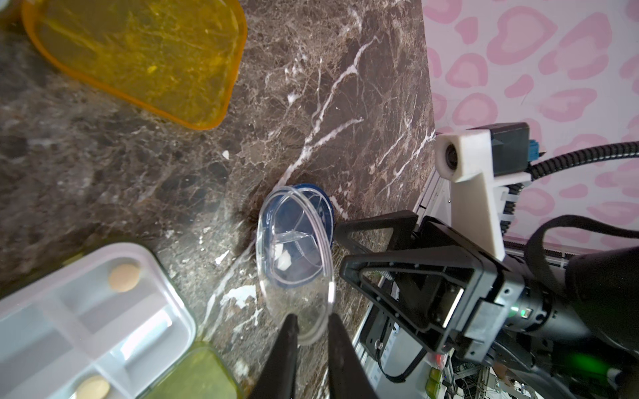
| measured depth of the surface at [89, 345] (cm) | 8.8 |
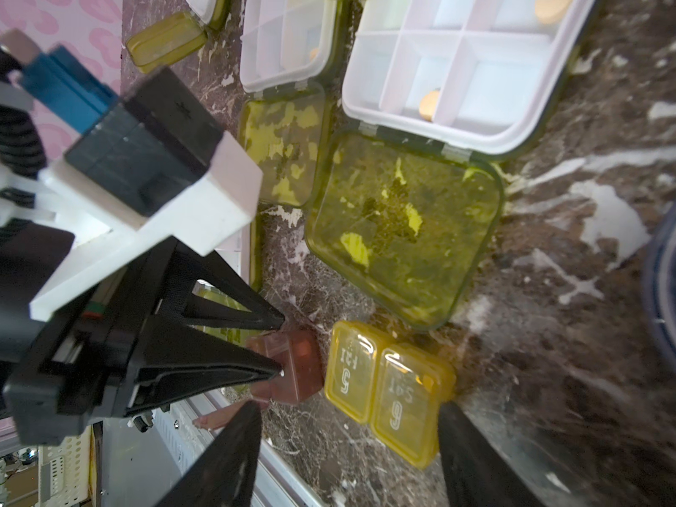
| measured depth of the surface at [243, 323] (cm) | 19.1 |
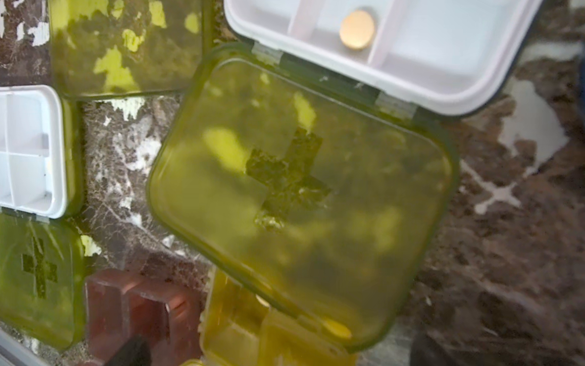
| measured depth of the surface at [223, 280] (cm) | 14.0 |
